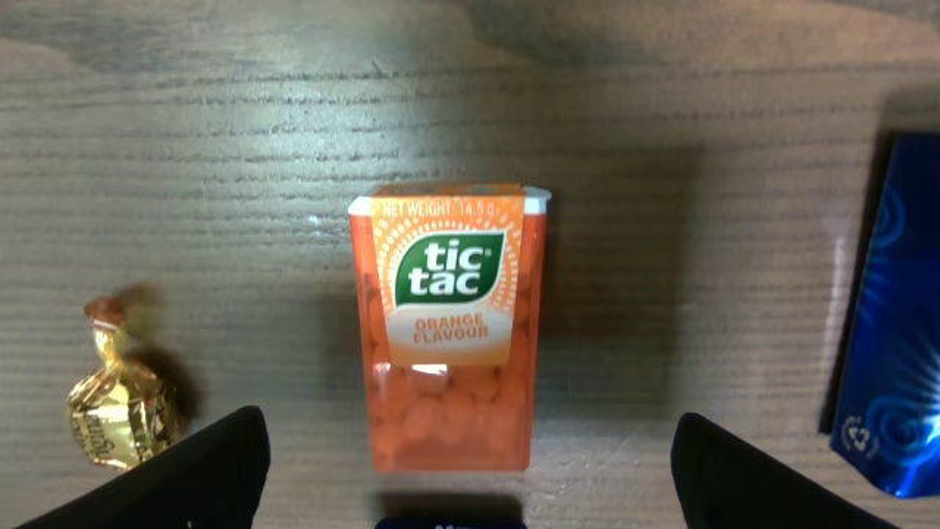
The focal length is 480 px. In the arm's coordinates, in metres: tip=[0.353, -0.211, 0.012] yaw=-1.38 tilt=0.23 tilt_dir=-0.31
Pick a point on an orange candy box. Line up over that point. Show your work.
Orange candy box: pixel (447, 346)
Spot straight below the gripper: (459, 419)
Gap right in the image: about -0.002 m
Gap up in the image: about 0.018 m
Image right, in the arm's axes = (cos(yaw), sin(yaw)) = (cos(-1.38), sin(-1.38)) = (0.190, -0.982)
Image up, in the arm's axes = (-sin(yaw), cos(yaw)) = (0.982, 0.190)
Move = gap right * image right + gap up * image up = -0.002 * (0.190, -0.982) + 0.018 * (0.982, 0.190) = (0.017, 0.005) m
Target = tip + move = (0.353, -0.211) + (0.017, 0.005) = (0.370, -0.206) m
Length of the move = sqrt(0.017^2 + 0.005^2) = 0.018 m
Lined up before moving (within 0.02 m)? 0.018 < 0.02, so yes
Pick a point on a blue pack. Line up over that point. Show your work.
Blue pack: pixel (889, 366)
Spot straight below the gripper: (459, 419)
Gap right in the image: about 0.090 m
Gap up in the image: about 0.013 m
Image right, in the arm's axes = (cos(yaw), sin(yaw)) = (cos(-1.38), sin(-1.38)) = (0.190, -0.982)
Image up, in the arm's axes = (-sin(yaw), cos(yaw)) = (0.982, 0.190)
Move = gap right * image right + gap up * image up = 0.090 * (0.190, -0.982) + 0.013 * (0.982, 0.190) = (0.030, -0.086) m
Target = tip + move = (0.353, -0.211) + (0.030, -0.086) = (0.383, -0.297) m
Length of the move = sqrt(0.030^2 + (-0.086)^2) = 0.091 m
Lined up before moving (within 0.02 m)? 0.091 >= 0.02, so no
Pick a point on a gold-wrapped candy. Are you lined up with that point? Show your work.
Gold-wrapped candy: pixel (119, 400)
Spot straight below the gripper: (459, 419)
Gap right in the image: about -0.073 m
Gap up in the image: about 0.005 m
Image right, in the arm's axes = (cos(yaw), sin(yaw)) = (cos(-1.38), sin(-1.38)) = (0.190, -0.982)
Image up, in the arm's axes = (-sin(yaw), cos(yaw)) = (0.982, 0.190)
Move = gap right * image right + gap up * image up = -0.073 * (0.190, -0.982) + 0.005 * (0.982, 0.190) = (-0.009, 0.073) m
Target = tip + move = (0.353, -0.211) + (-0.009, 0.073) = (0.344, -0.138) m
Length of the move = sqrt((-0.009)^2 + 0.073^2) = 0.074 m
Lined up (within 0.02 m)? 0.074 >= 0.02, so no
